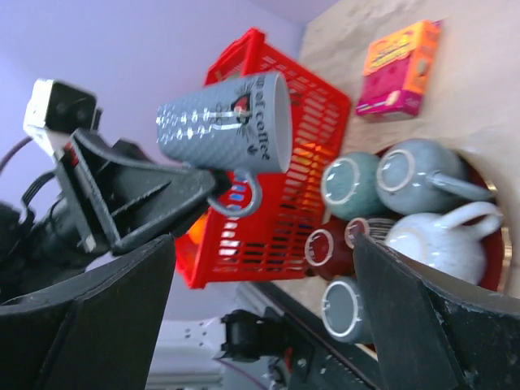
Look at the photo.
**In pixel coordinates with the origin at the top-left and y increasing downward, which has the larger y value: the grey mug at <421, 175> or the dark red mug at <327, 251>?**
the dark red mug

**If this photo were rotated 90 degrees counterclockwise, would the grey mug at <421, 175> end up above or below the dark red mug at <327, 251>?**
above

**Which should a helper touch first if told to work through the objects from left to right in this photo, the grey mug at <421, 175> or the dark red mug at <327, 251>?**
the dark red mug

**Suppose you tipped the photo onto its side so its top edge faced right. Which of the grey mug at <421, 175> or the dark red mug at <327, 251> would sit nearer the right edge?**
the grey mug

